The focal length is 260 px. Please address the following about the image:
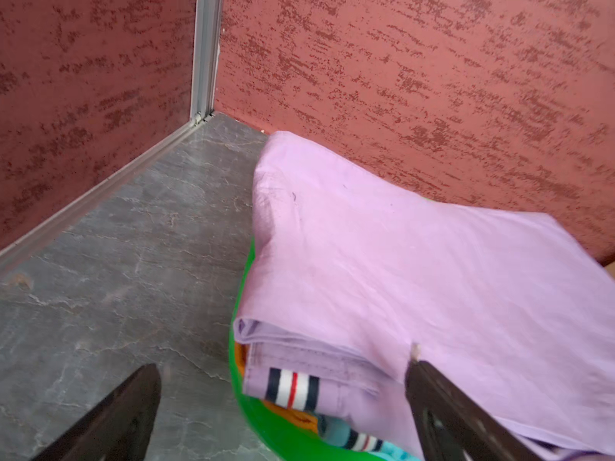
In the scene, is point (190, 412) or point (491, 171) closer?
point (190, 412)

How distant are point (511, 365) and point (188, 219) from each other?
0.319m

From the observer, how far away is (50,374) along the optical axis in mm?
173

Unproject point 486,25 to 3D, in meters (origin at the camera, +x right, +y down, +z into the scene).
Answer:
(0.251, -0.273, 0.388)

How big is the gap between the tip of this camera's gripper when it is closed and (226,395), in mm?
153

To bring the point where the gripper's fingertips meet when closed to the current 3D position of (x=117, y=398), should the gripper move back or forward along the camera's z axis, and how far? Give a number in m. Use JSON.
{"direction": "back", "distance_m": 0.025}

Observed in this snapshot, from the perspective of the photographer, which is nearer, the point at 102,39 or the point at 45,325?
the point at 45,325

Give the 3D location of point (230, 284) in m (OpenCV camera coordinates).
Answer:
(-0.086, 0.056, 0.276)

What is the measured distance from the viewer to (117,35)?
0.284m

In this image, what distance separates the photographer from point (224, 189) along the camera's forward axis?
1.207 ft

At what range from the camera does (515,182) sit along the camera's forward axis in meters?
0.514

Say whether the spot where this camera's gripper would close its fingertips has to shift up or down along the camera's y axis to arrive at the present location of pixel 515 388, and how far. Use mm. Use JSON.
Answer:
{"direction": "down", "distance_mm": 34}

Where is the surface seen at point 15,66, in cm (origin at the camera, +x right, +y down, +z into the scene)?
(-25.5, -13.5, 20.1)

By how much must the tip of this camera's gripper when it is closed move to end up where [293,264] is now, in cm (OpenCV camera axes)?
(0.1, -3.3, 3.9)

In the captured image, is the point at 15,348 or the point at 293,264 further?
the point at 15,348

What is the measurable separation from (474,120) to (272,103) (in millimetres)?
365

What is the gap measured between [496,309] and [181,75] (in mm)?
534

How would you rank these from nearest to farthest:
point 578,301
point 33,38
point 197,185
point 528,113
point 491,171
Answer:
point 33,38 → point 578,301 → point 197,185 → point 528,113 → point 491,171

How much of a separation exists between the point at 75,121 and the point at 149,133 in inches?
5.76

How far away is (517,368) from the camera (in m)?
0.170

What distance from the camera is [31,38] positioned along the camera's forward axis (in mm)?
205

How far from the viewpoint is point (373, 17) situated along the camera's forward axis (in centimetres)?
40.7

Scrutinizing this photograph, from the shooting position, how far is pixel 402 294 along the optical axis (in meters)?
0.174

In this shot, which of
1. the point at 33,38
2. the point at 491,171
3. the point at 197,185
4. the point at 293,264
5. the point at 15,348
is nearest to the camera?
the point at 293,264

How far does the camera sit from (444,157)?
0.511 metres

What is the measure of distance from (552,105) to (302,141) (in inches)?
17.06

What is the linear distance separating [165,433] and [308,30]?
20.92 inches
